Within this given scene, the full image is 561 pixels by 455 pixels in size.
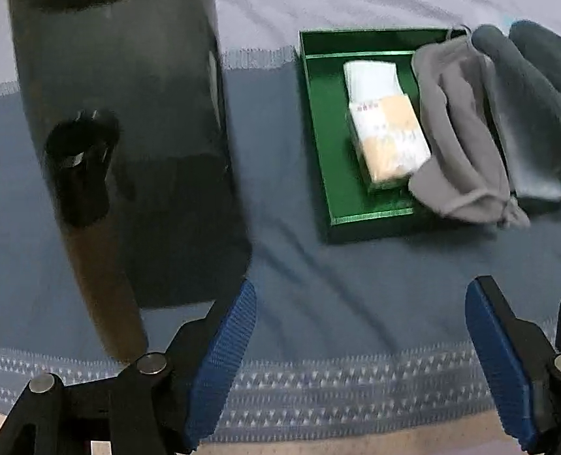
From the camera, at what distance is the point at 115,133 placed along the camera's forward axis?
0.437ft

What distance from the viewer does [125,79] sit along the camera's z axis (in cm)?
12.9

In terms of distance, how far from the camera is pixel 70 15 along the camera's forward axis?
4.34 inches

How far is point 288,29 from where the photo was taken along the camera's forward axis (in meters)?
0.407

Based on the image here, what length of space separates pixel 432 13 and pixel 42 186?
1.562 feet

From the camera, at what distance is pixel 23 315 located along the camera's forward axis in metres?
0.259

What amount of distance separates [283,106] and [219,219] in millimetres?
166

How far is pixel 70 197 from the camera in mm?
123

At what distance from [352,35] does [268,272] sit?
255 millimetres

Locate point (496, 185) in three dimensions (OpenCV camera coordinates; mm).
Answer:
(152, -28, 255)

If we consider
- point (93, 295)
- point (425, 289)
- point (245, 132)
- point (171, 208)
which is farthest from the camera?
point (245, 132)

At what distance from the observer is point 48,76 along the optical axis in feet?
0.409

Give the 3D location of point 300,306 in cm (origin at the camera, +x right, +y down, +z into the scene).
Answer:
(1.2, 5.2, 25.9)

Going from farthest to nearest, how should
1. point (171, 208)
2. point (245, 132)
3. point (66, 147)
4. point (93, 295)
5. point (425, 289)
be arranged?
point (245, 132), point (425, 289), point (171, 208), point (93, 295), point (66, 147)

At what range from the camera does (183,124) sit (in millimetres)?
161

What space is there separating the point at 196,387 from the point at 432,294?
214mm

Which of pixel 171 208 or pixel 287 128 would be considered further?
pixel 287 128

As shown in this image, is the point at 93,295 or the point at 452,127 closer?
the point at 93,295

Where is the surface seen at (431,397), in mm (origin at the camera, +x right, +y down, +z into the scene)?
(89, 109, 223)

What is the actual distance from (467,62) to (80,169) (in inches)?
13.03

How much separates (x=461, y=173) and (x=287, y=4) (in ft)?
1.036

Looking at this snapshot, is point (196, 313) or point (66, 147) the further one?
point (196, 313)

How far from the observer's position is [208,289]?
254mm
